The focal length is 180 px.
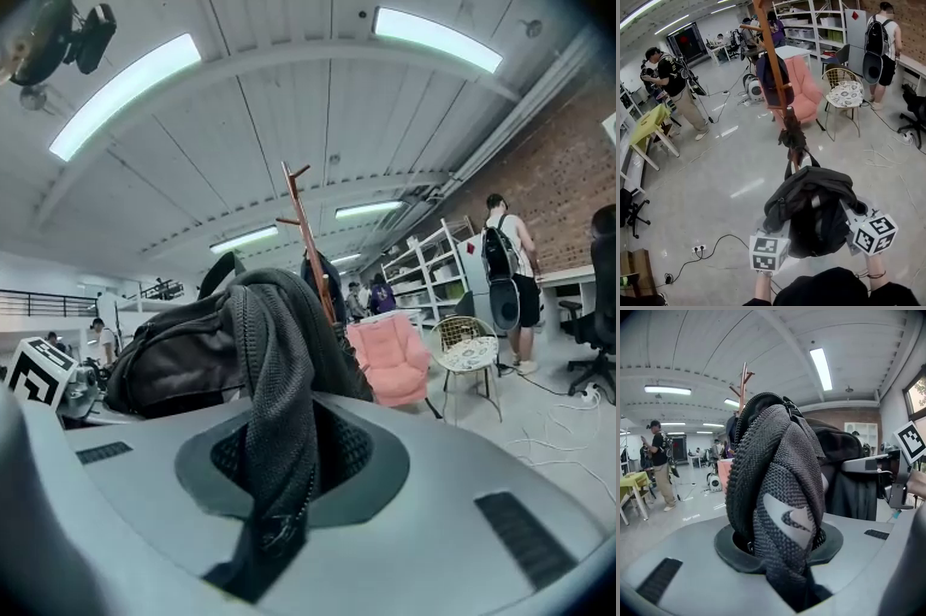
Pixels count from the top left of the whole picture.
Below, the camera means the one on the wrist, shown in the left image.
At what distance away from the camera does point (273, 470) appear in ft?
0.242

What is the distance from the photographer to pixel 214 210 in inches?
89.37

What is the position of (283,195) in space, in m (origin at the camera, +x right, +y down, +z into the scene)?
(-0.359, -1.683, 2.437)

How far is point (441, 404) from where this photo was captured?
1327 millimetres

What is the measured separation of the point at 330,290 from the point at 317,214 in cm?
317.0

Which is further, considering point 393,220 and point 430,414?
point 393,220

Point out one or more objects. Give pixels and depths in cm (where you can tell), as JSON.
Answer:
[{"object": "thin mesh strap", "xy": [273, 386]}, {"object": "rack", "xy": [302, 222], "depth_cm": 62.5}, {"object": "backpack", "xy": [185, 351]}]

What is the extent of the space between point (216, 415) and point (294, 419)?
39mm

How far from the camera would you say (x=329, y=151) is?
69.78 inches

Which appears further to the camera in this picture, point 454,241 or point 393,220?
point 393,220

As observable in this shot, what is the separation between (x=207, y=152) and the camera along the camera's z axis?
133.0 centimetres

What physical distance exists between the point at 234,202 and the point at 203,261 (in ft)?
6.686

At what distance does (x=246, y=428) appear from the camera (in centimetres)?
7.9

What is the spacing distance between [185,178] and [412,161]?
123.72 inches

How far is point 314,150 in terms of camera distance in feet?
5.635

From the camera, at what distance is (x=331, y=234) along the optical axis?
4298 mm

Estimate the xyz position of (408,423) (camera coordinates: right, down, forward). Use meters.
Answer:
(0.051, 0.059, 0.078)

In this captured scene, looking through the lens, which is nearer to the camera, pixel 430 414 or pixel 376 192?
pixel 430 414
